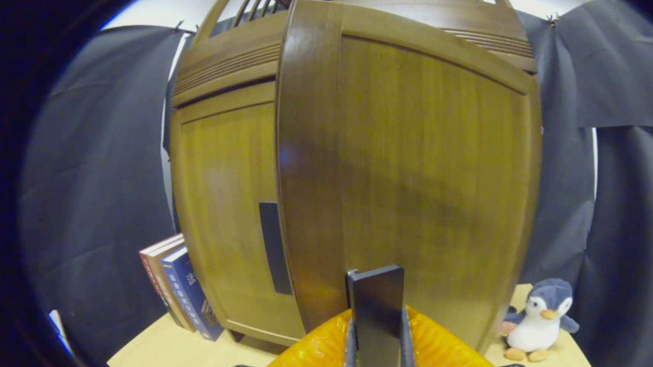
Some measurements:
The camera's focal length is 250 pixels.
Operator: quick q: pixel column 347, row 270 under 110 millimeters from the cam?
Robot: No
Operator: Please report how much more distance separates the camera from pixel column 209, row 315 than from pixel column 247, row 175. A rough figure will do.
Robot: About 143 millimeters
Operator: Could you estimate how far pixel column 220, row 183 is from the camera? A rough figure will do.
Robot: About 343 millimeters
Operator: How far away does pixel column 288, row 55 sit from the point where this was shot? A rough figure will do.
Robot: About 117 millimeters
Operator: Determine whether pixel column 387, row 322 is positioned at a distance of less than 80 millimeters from the camera.
Robot: No
